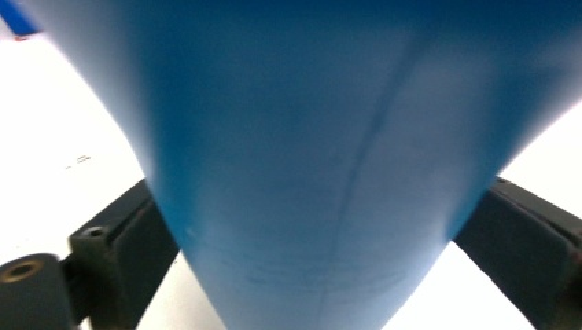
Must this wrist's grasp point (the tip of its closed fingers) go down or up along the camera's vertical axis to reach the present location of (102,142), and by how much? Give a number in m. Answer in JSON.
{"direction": "up", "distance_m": 0.022}

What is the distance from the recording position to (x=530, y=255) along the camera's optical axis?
6.8 cm

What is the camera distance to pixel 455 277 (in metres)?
0.151

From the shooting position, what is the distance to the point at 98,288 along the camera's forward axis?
6.2 centimetres

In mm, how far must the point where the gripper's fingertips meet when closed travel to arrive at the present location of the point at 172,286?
93

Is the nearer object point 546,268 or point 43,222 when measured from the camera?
point 546,268

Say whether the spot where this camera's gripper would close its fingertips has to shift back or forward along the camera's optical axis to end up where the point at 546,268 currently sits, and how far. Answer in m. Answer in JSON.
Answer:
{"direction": "back", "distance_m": 0.048}

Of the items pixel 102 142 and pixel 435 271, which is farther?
pixel 102 142

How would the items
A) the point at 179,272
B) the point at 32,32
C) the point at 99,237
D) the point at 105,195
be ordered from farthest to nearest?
the point at 32,32, the point at 105,195, the point at 179,272, the point at 99,237

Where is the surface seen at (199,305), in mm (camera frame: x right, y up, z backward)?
(-43, -68, -142)

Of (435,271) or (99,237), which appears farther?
(435,271)

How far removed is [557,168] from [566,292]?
0.179 metres

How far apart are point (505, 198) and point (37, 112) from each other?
0.289 meters

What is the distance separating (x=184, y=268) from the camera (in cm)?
15.3

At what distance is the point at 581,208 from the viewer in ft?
0.574

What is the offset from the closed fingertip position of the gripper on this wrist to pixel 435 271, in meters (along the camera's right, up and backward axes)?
(0.066, -0.049, -0.041)

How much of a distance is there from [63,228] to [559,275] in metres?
0.210

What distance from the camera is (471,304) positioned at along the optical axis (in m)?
0.143

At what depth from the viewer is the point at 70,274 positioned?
0.198 ft

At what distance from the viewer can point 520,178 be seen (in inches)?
7.40

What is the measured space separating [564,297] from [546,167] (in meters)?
0.175

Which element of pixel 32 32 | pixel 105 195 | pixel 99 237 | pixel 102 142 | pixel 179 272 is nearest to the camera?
pixel 99 237

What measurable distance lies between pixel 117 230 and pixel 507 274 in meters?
0.094

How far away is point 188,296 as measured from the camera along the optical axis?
14.4cm

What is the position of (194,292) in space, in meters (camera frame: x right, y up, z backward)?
(-0.047, -0.063, -0.146)

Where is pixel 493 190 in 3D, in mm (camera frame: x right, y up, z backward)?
(54, -7, -79)
